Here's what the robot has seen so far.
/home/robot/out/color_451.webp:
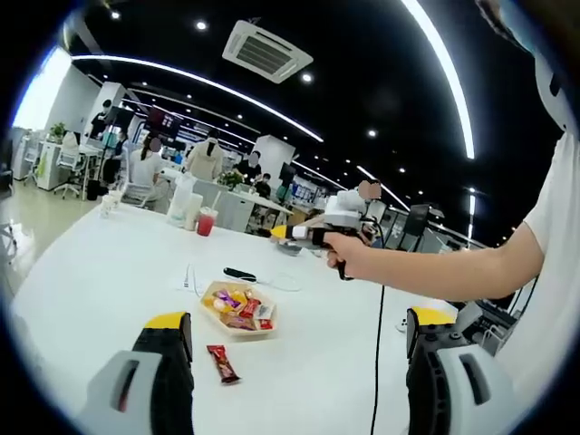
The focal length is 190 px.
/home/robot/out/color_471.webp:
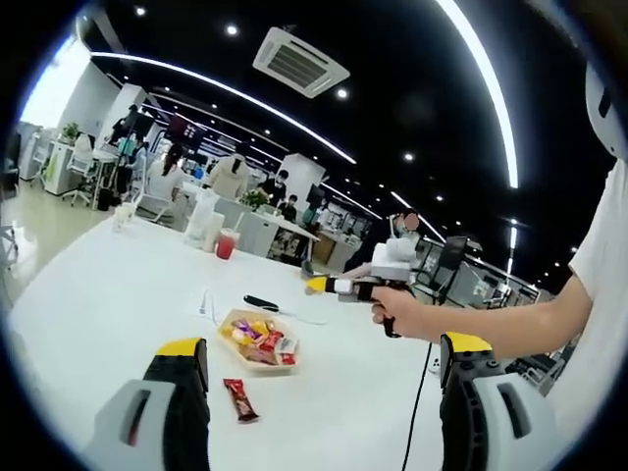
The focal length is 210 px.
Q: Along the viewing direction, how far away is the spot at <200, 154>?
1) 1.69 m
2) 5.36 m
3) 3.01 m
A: 2
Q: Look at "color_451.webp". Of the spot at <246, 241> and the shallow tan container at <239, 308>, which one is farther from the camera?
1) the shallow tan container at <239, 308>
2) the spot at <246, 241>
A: 2
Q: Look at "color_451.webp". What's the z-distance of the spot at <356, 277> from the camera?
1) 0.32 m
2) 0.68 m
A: 1
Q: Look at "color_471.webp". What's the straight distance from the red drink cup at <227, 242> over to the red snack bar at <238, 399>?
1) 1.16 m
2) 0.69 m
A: 2
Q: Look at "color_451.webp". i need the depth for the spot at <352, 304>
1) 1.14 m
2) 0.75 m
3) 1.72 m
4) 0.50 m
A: 2
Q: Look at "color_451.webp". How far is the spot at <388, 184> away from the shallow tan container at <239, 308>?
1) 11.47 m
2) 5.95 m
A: 2
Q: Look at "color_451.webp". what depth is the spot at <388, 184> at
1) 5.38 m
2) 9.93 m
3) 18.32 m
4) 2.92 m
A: 1
